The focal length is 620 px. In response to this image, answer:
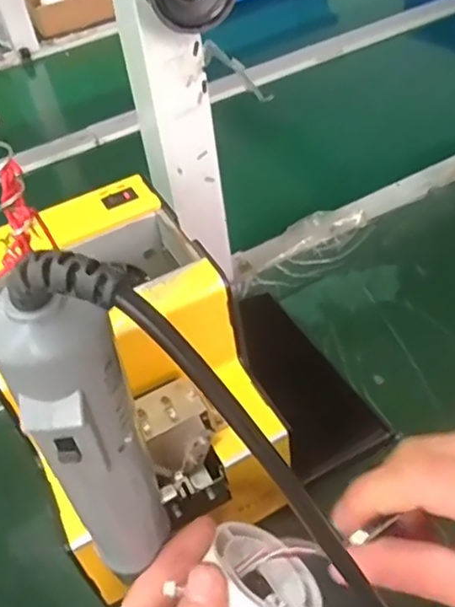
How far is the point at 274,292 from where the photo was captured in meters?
0.51

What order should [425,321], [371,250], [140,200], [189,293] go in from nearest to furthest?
[189,293], [140,200], [425,321], [371,250]

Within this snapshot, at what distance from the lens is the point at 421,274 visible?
0.51 m

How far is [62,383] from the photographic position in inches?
6.43

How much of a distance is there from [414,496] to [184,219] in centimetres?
27.1

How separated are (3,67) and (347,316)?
2.493ft

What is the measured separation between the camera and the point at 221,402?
0.15m

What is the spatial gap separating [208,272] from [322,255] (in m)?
0.23

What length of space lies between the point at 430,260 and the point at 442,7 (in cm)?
51.9

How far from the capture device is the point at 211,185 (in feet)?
1.47

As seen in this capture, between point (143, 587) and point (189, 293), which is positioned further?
point (189, 293)

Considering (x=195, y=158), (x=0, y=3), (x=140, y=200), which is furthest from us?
(x=0, y=3)

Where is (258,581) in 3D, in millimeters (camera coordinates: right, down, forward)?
(13, 122, 280)

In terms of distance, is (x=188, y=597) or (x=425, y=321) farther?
(x=425, y=321)

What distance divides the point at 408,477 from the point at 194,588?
0.09m

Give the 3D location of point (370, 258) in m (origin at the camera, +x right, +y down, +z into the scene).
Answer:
(0.121, -0.038, 0.525)

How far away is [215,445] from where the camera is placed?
1.080ft

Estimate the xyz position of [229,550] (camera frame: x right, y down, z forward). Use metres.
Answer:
(0.001, 0.107, 0.276)

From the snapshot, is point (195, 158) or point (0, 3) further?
point (0, 3)

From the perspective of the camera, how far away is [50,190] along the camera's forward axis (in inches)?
44.76

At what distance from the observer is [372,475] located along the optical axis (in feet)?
0.81

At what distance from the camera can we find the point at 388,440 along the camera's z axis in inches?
15.94
